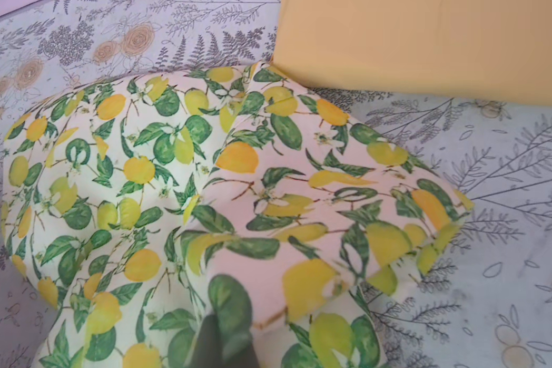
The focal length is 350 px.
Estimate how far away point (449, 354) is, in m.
0.187
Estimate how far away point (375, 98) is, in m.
0.263
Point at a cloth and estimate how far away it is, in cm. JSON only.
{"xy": [243, 152], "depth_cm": 19.9}
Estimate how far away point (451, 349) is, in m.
0.188
